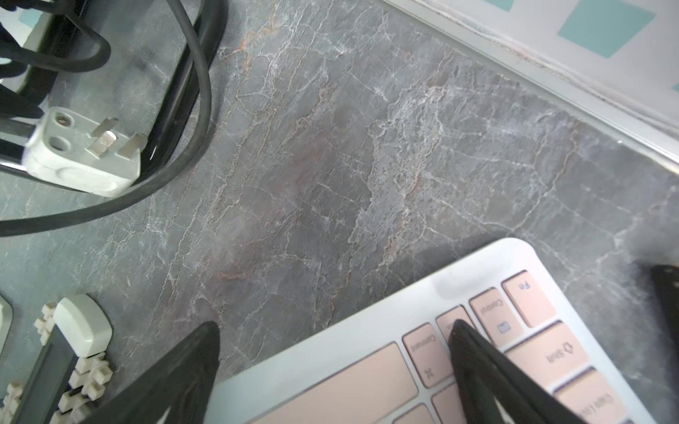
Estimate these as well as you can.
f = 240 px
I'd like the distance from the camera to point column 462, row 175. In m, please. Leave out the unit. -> 0.125
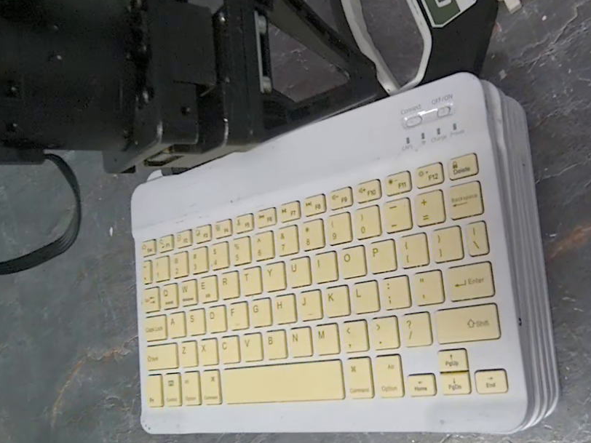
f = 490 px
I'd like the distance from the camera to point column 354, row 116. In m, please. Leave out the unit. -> 0.254
